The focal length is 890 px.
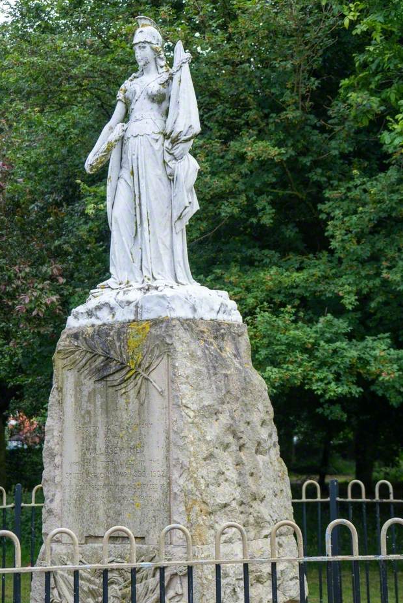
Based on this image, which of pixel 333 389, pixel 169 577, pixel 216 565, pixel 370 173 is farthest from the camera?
pixel 370 173

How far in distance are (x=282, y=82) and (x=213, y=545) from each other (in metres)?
8.25

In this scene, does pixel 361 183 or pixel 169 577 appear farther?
pixel 361 183

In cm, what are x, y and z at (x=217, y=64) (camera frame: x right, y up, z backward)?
(22, 320, -1212)

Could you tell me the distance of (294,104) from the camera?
39.8 ft

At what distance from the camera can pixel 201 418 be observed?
5.60m

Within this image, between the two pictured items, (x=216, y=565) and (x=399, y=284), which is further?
(x=399, y=284)

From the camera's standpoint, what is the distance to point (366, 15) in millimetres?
11069

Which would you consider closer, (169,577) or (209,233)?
(169,577)

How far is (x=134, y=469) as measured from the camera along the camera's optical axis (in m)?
5.63

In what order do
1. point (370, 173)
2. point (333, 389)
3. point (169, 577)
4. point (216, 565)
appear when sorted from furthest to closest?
point (370, 173)
point (333, 389)
point (169, 577)
point (216, 565)

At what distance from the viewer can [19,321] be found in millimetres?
13098

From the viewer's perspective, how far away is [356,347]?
1068 cm

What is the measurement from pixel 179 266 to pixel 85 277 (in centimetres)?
696

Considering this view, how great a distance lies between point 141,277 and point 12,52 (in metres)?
8.35

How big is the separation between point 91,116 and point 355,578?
32.2 feet

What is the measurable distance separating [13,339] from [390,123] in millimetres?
6532

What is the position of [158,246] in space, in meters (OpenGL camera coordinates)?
(-0.29, 0.38, -6.13)

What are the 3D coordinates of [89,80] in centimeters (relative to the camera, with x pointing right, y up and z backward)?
(-160, 314, -1274)

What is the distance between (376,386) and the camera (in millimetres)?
10749

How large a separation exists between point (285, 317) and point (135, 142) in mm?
4724

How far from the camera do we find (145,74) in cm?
654

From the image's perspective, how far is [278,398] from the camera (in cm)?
1197
